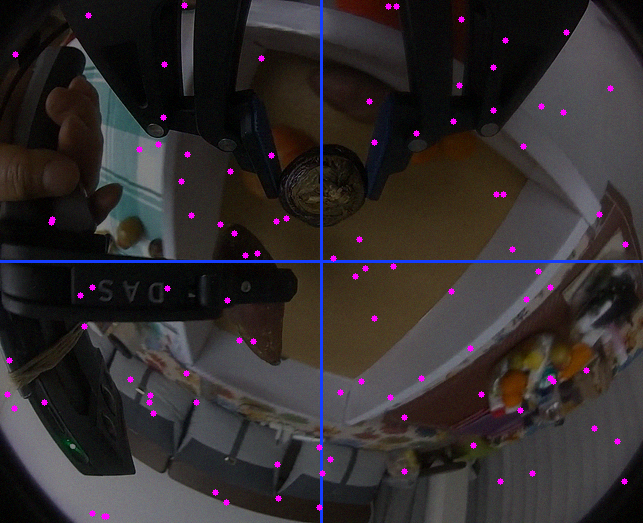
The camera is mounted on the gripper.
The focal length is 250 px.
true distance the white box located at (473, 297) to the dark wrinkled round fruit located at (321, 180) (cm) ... 21
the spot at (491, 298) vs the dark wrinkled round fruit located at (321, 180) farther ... spot at (491, 298)
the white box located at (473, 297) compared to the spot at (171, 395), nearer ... white box located at (473, 297)
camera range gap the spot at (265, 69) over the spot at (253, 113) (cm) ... 11
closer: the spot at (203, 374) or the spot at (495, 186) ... spot at (495, 186)
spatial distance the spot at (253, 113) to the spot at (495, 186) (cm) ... 23
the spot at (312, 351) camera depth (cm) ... 40
